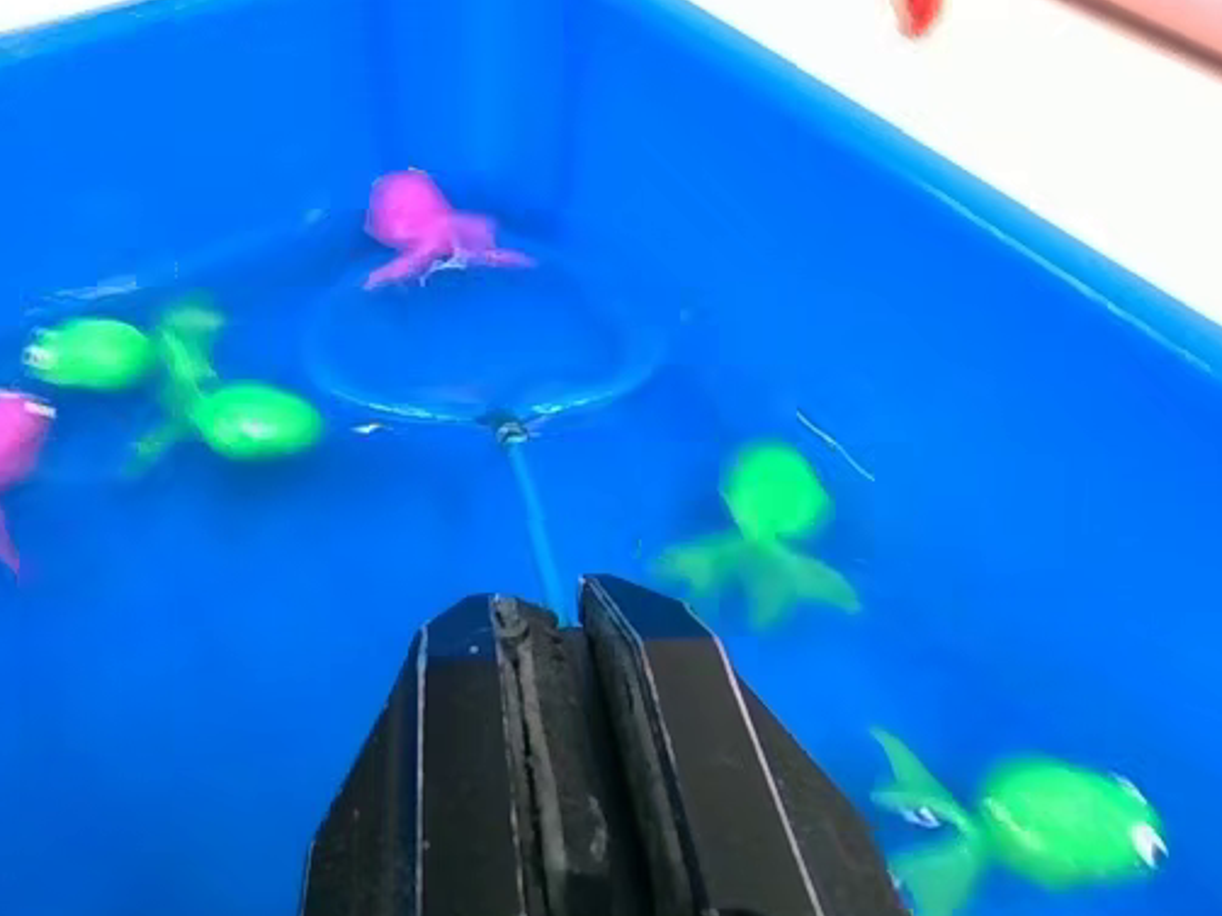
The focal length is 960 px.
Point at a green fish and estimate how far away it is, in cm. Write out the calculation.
Location: (773, 496)
Edges: (728, 513), (857, 610)
Size in pixels = √((857 − 728)² + (610 − 513)²) = 161 px
True size ≈ 2.9 cm
Depth = focal length × true size / size in pixels = 960 × 2.9 / 161 = 17.3 cm
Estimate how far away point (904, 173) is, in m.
0.15
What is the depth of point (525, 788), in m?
0.07
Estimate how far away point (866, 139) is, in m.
0.16
